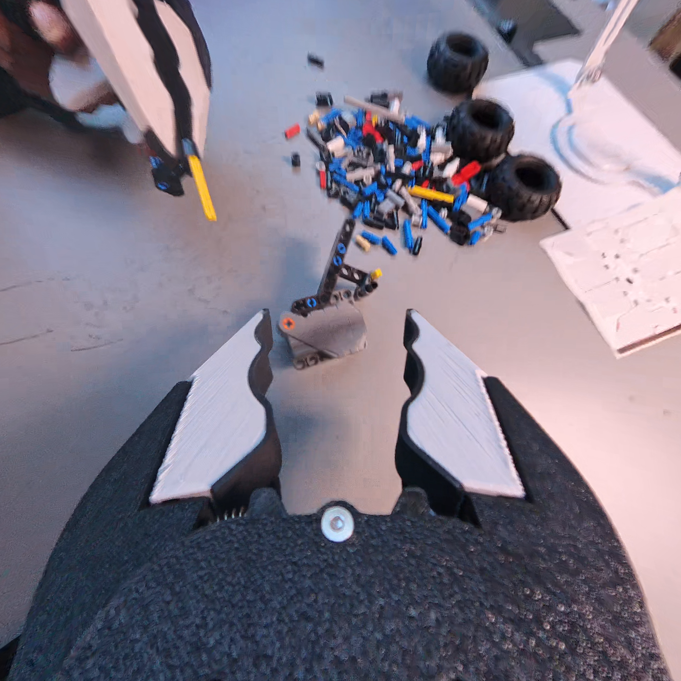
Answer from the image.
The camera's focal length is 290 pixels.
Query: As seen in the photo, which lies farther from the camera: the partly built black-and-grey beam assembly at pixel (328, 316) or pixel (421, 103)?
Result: Pixel (421, 103)
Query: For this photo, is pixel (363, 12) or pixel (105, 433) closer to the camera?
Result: Pixel (105, 433)
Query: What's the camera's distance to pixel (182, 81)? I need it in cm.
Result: 14.9 centimetres
